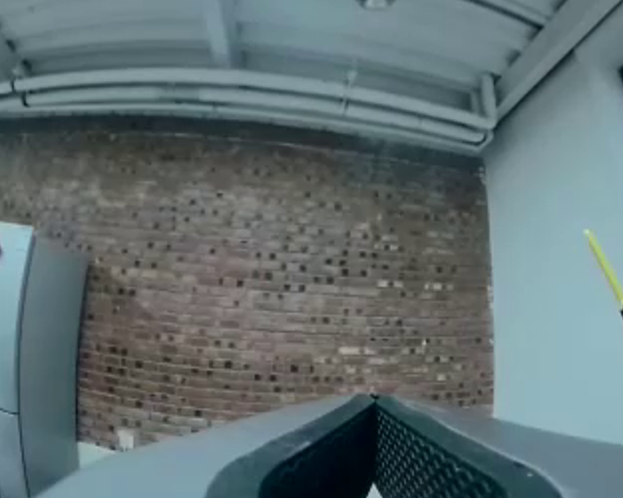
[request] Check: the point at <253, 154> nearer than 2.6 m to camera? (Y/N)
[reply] Y.
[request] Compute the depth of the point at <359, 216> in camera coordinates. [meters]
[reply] Estimated at 1.83 m.
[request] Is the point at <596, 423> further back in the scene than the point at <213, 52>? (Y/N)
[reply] N.
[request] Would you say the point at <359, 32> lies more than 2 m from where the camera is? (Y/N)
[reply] N.
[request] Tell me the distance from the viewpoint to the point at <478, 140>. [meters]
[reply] It's about 1.71 m away.
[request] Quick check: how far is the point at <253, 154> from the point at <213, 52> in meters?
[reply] They're about 0.64 m apart.
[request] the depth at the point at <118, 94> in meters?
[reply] I'd say 1.62 m.
